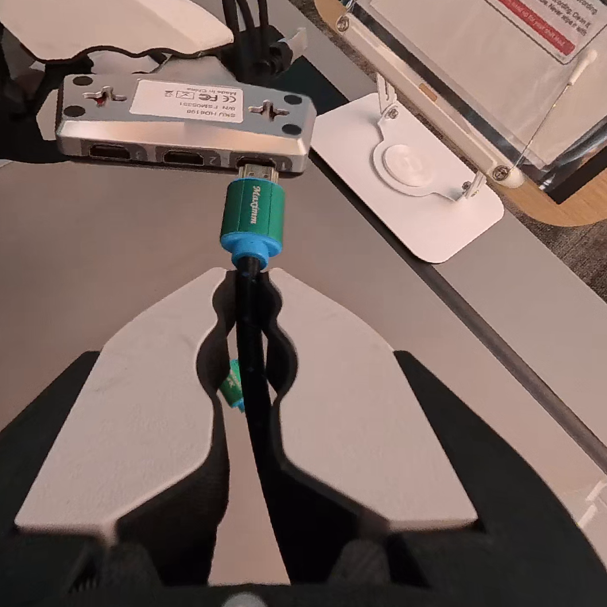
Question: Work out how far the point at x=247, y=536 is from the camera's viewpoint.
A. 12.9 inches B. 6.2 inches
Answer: A

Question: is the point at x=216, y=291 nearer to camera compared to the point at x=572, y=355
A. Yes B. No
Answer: A

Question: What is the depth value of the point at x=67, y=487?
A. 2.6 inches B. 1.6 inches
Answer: A

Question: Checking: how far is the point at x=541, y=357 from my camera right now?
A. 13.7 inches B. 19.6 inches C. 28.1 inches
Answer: B

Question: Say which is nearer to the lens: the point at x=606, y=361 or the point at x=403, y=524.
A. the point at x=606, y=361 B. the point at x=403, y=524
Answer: B

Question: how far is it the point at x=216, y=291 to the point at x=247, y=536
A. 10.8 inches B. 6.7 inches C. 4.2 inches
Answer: A

